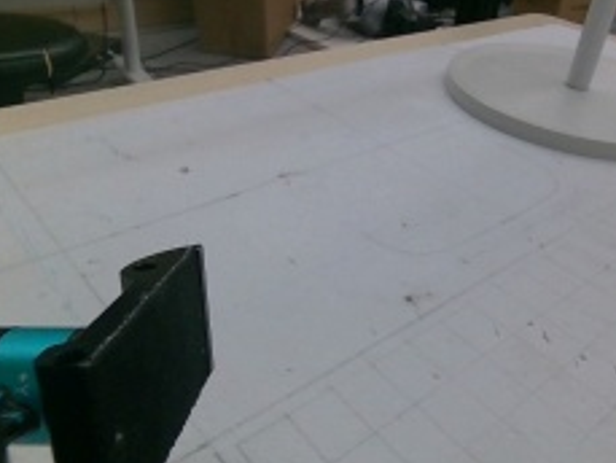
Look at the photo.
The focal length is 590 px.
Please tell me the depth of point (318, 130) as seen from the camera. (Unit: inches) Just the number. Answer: 15.4
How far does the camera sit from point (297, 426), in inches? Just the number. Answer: 7.7
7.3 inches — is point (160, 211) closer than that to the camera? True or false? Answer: false
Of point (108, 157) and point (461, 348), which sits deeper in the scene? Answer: point (108, 157)
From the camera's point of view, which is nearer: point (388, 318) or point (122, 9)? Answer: point (388, 318)
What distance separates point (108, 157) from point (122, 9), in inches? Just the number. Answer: 70.3
